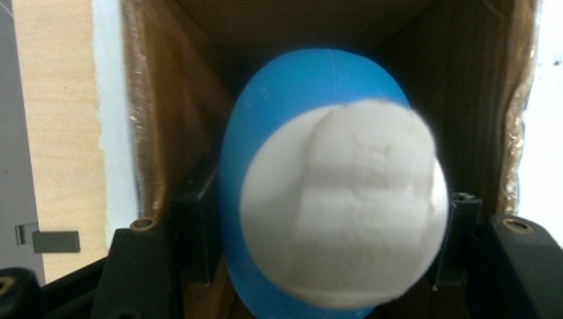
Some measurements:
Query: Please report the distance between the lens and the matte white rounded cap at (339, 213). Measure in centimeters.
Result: 6.1 centimeters
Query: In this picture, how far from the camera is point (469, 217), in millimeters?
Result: 68 millimeters
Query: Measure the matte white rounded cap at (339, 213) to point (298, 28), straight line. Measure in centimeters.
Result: 9.1 centimeters
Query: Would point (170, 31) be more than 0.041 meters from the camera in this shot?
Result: Yes
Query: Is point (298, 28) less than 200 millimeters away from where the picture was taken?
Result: Yes
